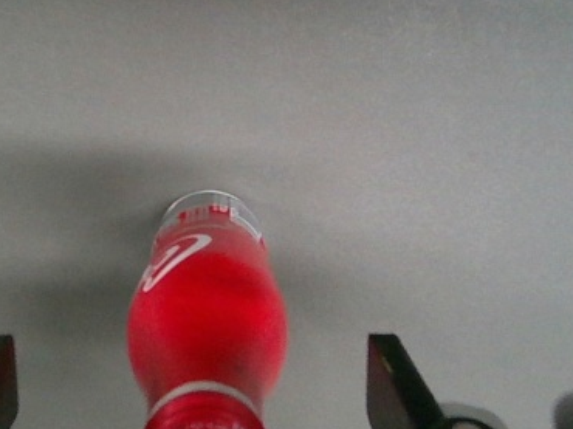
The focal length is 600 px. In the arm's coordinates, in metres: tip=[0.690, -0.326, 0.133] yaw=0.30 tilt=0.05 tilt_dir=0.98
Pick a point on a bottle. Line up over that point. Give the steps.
Bottle: at (203, 380)
Going straight down, the gripper lands at: (184, 345)
Offset right in the picture ≈ 0.005 m
Offset up in the picture ≈ 0.002 m
Picture right, in the arm's axes = (cos(yaw), sin(yaw)) = (cos(0.30), sin(0.30)) = (0.955, 0.296)
Picture up, in the arm's axes = (-sin(yaw), cos(yaw)) = (-0.296, 0.955)
Move = offset right · picture right + offset up · picture up = 0.005 · (0.955, 0.296) + 0.002 · (-0.296, 0.955) = (0.004, 0.003) m
New position = tip + move = (0.690, -0.326) + (0.004, 0.003) = (0.694, -0.323) m
Length of the move = √(0.004² + 0.003²) = 0.005 m
Lined up before the move (within 0.02 m)? 0.005 < 0.02, so yes
